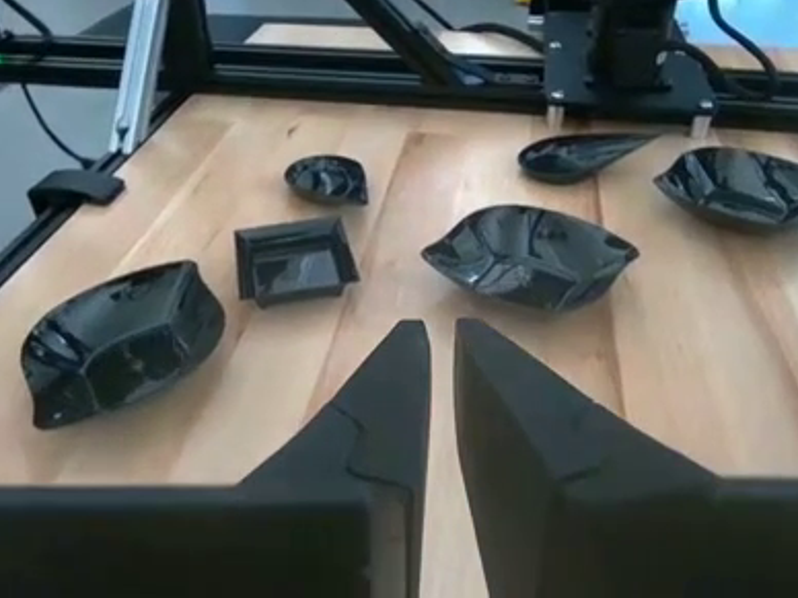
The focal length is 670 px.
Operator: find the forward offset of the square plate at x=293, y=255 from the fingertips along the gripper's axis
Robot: ~24.6 cm.
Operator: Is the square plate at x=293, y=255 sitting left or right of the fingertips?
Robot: Left.
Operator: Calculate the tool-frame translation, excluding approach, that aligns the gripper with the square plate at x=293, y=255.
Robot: Left: 5.9 cm, down: 8.6 cm.
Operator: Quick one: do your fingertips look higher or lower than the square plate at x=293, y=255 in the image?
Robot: Lower.
